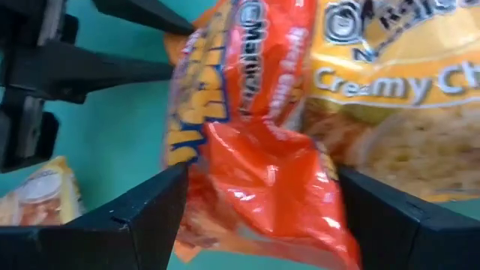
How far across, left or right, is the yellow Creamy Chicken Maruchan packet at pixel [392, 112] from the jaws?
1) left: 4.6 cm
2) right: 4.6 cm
2
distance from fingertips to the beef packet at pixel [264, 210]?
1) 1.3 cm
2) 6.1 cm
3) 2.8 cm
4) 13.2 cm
3
